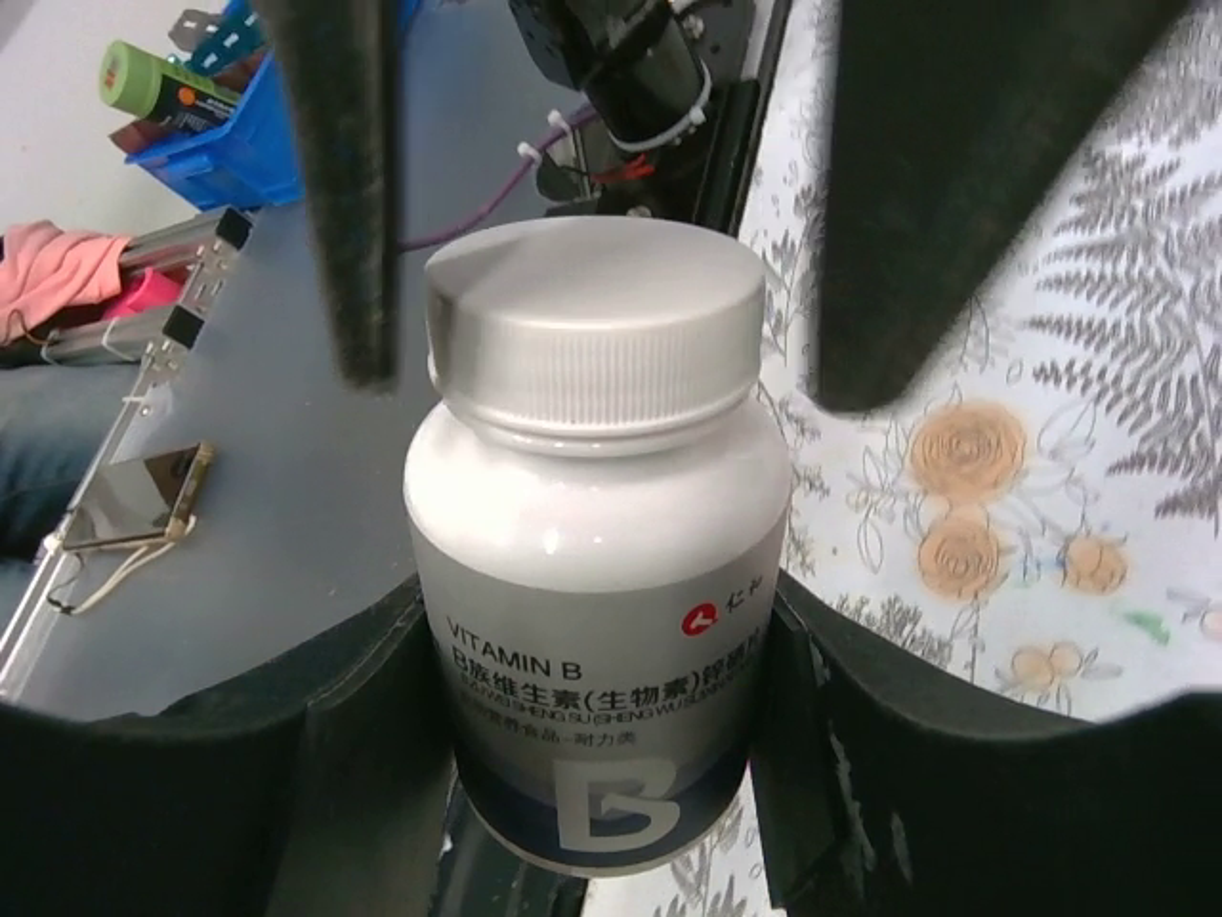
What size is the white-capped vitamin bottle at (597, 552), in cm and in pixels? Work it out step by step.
True size ≈ 9.3 cm
Opposite edges: (597, 216), (597, 875)
Size in the image = 875 − 216 = 659 px
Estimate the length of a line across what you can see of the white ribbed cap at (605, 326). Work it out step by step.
True size ≈ 3.6 cm
Opposite edges: (428, 326), (760, 326)
Size in the image = 760 − 428 = 332 px
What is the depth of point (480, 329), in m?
0.07
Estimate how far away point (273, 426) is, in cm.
52.8
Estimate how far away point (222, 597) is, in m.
0.47
